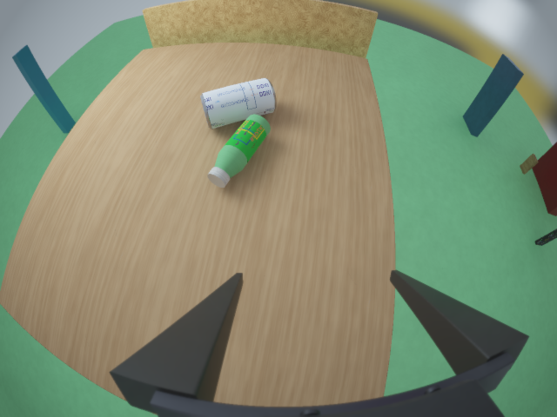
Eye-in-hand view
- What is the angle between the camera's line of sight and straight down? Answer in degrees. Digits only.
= 27
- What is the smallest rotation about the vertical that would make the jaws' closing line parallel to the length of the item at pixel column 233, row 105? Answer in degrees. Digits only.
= 22
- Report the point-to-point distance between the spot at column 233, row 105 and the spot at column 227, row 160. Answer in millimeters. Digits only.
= 106
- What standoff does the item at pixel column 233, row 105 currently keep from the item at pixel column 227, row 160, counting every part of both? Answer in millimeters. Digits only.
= 10
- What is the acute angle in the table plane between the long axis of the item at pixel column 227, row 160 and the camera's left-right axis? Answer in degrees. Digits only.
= 64
